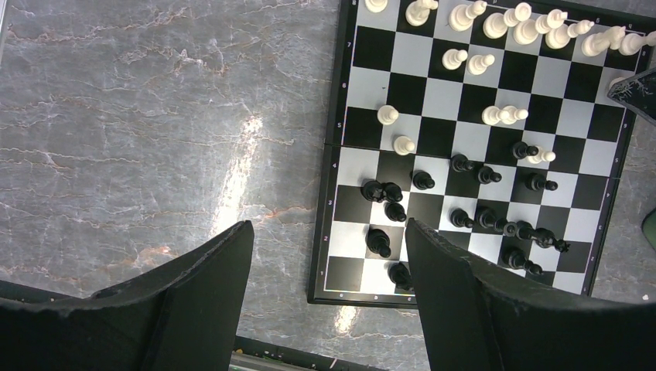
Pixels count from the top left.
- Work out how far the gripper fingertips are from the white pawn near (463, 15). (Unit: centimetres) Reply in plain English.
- Straight-line range from the fingertips to the white pawn near (463, 15): 21.6cm.
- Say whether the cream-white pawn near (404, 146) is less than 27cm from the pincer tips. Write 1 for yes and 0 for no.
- 1
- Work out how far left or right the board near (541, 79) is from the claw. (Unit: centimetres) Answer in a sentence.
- The lateral move that lines the hand up with the board is 18.2cm right.
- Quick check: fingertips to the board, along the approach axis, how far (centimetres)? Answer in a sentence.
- The fingertips would draw level with the board after a forward move of 17.2cm.
